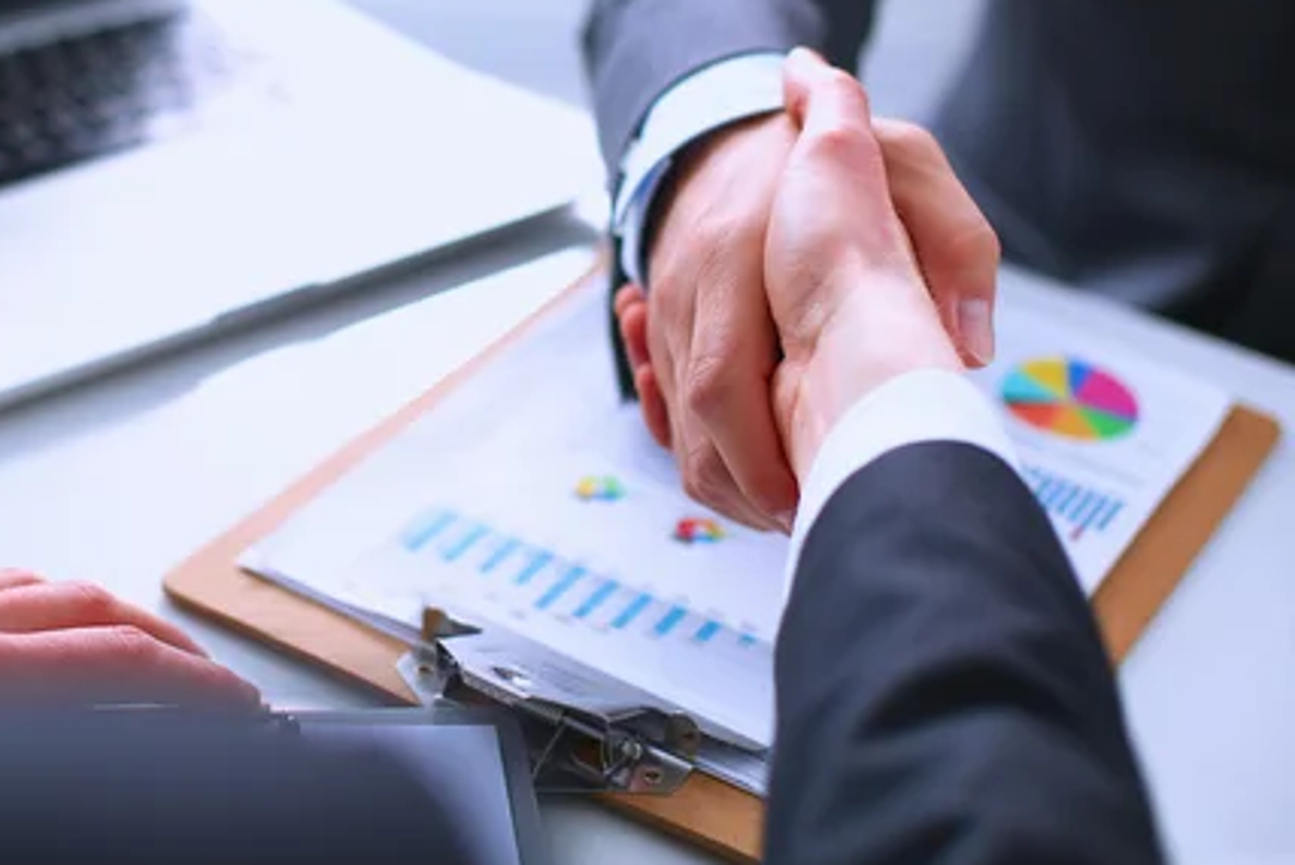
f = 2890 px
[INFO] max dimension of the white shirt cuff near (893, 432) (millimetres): 66
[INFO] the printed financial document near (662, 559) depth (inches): 40
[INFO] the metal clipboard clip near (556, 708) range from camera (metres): 0.93
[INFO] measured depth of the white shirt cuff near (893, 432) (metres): 0.87
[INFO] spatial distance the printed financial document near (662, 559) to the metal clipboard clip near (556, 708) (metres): 0.10
